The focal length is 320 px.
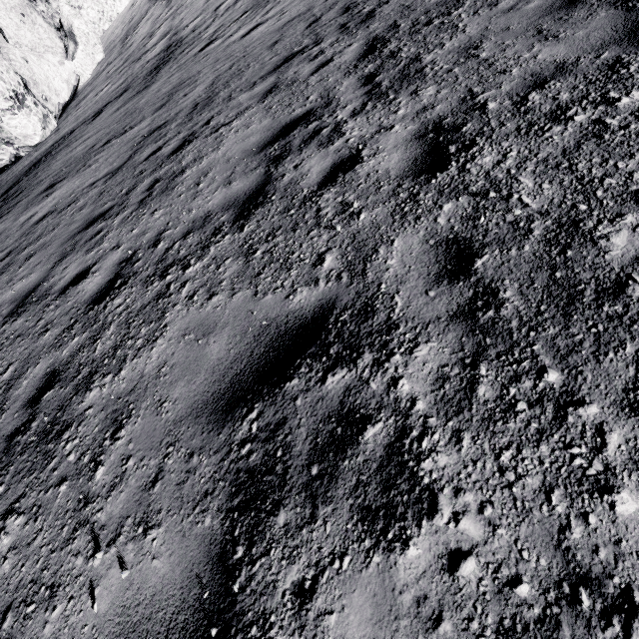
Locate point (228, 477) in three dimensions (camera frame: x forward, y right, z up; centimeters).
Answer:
(194, -55, -96)

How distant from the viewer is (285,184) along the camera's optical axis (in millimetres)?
3885

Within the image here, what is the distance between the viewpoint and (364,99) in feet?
14.6

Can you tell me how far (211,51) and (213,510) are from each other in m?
16.3

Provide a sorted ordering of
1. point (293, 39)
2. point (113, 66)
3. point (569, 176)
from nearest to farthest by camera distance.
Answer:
point (569, 176) → point (293, 39) → point (113, 66)

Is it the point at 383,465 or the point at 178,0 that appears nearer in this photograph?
the point at 383,465

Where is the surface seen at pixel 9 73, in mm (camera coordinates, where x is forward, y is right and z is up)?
(17297, -16783, 13324)

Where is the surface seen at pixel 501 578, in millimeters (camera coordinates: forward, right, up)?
(1241, 708, -1007)

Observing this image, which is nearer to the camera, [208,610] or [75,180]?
[208,610]

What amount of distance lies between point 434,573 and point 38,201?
1247 centimetres

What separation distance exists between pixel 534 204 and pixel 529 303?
87 cm

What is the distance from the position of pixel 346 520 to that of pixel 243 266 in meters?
2.41

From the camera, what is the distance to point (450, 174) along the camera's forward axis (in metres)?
2.78

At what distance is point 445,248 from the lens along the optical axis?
7.58 feet

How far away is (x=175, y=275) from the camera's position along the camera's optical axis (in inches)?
143

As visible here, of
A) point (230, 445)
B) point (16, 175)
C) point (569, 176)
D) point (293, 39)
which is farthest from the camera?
point (16, 175)

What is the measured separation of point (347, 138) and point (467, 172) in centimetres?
184

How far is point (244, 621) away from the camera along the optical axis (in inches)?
58.6

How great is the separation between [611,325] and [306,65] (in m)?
7.54

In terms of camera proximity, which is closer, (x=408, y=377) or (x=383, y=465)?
(x=383, y=465)

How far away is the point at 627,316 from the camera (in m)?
1.59

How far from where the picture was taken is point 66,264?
523 cm

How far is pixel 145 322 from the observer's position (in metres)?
3.29
